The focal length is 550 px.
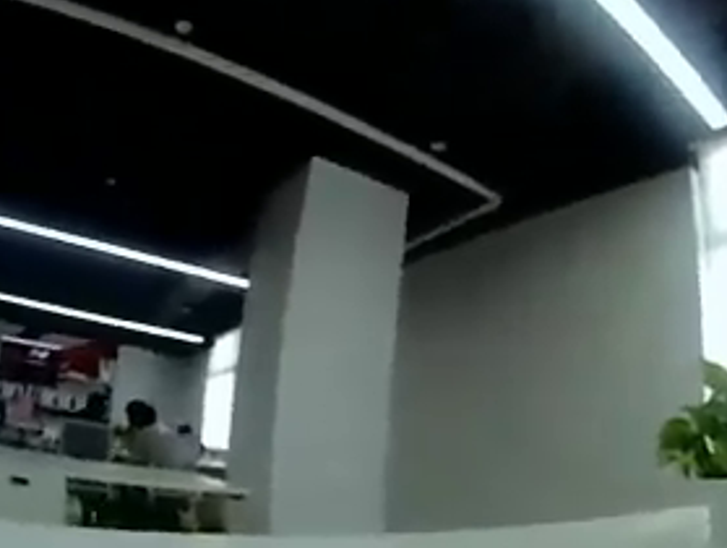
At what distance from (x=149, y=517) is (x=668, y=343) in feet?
9.943

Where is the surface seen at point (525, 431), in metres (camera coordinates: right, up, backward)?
(0.874, -0.867, -2.852)

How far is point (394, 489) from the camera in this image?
364.3 centimetres

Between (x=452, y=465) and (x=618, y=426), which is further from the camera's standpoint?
(x=452, y=465)

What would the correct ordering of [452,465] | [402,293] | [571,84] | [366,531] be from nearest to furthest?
1. [571,84]
2. [366,531]
3. [452,465]
4. [402,293]

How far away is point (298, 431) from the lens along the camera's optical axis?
2.750m

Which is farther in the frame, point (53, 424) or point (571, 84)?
point (53, 424)

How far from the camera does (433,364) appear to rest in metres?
3.649

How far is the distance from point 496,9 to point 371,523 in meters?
2.663

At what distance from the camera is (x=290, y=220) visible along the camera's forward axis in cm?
312.3

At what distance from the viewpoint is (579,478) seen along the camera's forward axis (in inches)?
97.20

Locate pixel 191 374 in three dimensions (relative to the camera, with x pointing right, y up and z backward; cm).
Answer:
(-202.6, -107.1, -611.1)

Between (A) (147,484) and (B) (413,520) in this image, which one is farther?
(B) (413,520)

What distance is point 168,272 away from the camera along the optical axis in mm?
5384

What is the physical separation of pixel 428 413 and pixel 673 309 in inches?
70.54

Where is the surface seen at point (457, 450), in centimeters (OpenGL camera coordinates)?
(55.7, -108.2, -324.7)

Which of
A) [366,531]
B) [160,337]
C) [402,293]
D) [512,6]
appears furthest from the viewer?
[160,337]

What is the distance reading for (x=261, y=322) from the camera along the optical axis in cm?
310.4

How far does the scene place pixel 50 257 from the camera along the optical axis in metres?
5.019

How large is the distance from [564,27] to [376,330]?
1.887m

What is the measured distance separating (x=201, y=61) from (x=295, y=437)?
1.929m

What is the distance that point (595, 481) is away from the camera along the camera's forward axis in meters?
2.390

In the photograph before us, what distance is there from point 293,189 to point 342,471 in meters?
1.605
